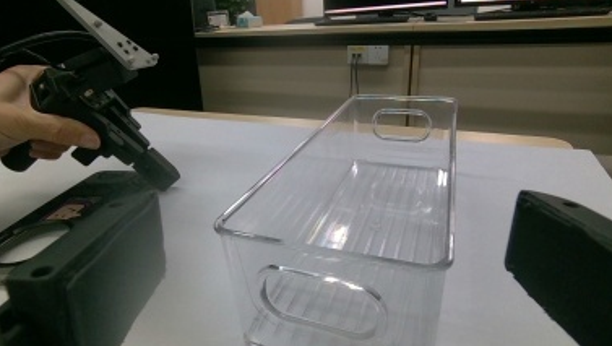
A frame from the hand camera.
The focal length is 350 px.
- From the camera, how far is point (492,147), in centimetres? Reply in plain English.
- From where the picture was taken, point (492,147) is about 40.5cm away.
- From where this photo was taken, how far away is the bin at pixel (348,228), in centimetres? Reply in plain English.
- Looking through the camera, the bin at pixel (348,228) is about 27.9cm away.
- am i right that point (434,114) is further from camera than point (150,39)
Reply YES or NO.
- NO.
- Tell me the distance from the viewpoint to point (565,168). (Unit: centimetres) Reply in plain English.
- From the lens, point (565,168) is about 35.0cm away.
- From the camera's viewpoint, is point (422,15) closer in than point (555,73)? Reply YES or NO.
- NO.
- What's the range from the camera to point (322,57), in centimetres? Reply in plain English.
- The z-distance from the camera to point (322,57) is 156.6cm.
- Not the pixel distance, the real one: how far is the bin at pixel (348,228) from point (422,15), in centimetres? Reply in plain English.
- Taking depth into account, the bin at pixel (348,228) and point (422,15) are 165.4cm apart.
